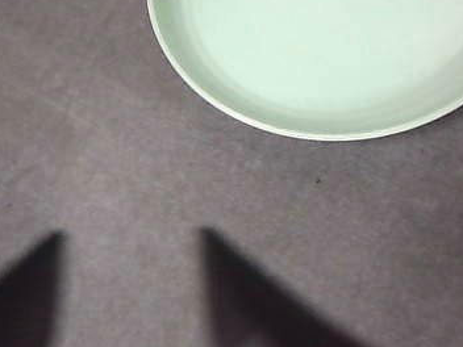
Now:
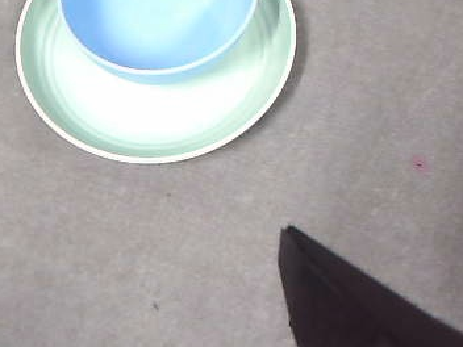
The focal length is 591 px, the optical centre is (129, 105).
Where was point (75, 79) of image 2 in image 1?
[216, 14]
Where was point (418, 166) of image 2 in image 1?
out of view
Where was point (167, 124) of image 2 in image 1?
[330, 87]
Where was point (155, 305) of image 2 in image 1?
hidden
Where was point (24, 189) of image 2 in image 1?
[137, 143]
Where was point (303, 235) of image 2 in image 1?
on the gripper
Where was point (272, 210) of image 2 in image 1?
out of view
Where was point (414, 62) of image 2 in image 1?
out of view
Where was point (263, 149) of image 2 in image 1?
out of view
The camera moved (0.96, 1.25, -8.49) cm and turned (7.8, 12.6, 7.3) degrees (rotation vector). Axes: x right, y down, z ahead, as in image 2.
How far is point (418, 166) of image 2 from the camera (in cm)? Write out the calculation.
Match in image 1: out of view, so can't triangulate
Depth by eye ≈ 39.0 cm
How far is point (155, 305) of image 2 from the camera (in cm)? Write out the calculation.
Match in image 1: hidden, so can't triangulate
Depth by eye ≈ 37.1 cm
